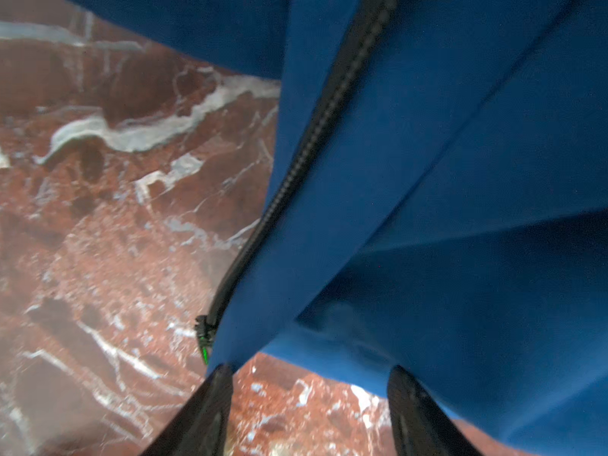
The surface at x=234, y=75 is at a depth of 9.3 cm.
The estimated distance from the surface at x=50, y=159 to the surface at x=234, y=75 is 9.9 cm.
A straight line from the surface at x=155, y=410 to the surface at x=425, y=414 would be 16.3 cm long.
